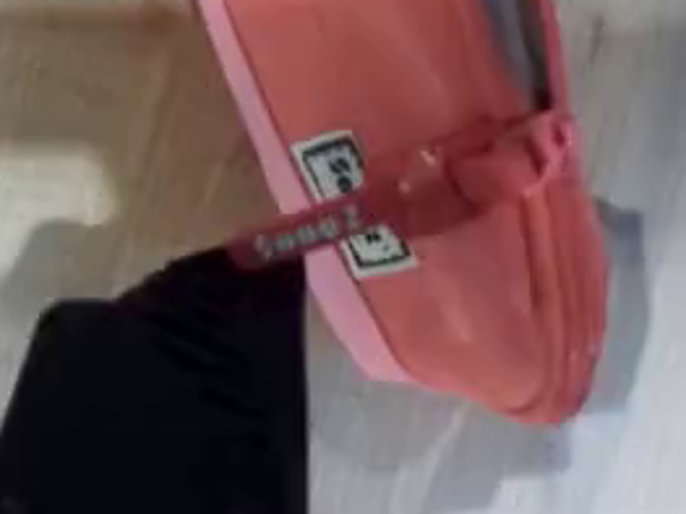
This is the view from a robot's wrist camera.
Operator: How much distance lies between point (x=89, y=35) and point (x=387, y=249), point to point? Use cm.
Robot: 9.7 cm.
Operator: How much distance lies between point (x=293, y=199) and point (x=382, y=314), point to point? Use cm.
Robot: 3.6 cm.
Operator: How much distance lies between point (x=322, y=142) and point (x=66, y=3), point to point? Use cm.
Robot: 7.9 cm.
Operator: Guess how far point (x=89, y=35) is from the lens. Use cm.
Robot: 24.4 cm.
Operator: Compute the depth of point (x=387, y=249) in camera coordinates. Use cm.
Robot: 22.6 cm.
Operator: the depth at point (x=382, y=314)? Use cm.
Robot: 23.9 cm.
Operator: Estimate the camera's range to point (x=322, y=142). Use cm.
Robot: 22.5 cm.
